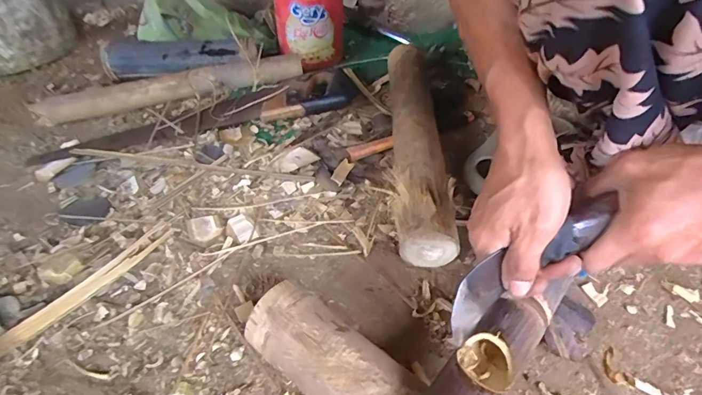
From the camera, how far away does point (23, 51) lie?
0.75 meters

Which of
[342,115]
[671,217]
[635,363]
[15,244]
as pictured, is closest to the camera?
[671,217]

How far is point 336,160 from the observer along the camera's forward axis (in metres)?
0.56

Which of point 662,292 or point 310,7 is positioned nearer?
point 662,292

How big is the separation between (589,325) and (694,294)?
0.422 ft

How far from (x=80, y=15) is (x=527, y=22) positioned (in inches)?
46.61

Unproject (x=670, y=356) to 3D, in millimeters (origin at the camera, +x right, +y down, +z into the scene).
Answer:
(306, 152, 379)

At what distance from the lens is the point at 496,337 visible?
31.3cm

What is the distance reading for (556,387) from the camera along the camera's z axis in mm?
359

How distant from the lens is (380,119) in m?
0.67

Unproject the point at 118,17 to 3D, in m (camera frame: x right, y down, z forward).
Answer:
(-0.609, -0.472, 1.038)

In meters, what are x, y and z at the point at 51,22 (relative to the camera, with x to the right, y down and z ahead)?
(-0.575, -0.336, 0.760)

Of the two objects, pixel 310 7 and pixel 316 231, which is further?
pixel 310 7

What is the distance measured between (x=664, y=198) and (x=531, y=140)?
9.4 centimetres

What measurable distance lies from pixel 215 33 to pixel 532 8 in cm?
77.2

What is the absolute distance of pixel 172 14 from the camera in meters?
0.79

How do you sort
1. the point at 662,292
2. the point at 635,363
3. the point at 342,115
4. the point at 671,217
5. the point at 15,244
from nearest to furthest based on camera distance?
1. the point at 671,217
2. the point at 635,363
3. the point at 662,292
4. the point at 15,244
5. the point at 342,115

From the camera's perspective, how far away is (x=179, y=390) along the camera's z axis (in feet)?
1.18

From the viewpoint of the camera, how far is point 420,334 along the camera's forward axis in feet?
1.30

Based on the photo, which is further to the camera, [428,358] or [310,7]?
[310,7]

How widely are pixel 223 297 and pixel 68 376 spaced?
153 millimetres

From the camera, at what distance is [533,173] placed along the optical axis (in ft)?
0.89

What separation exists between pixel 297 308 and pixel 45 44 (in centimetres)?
77.9
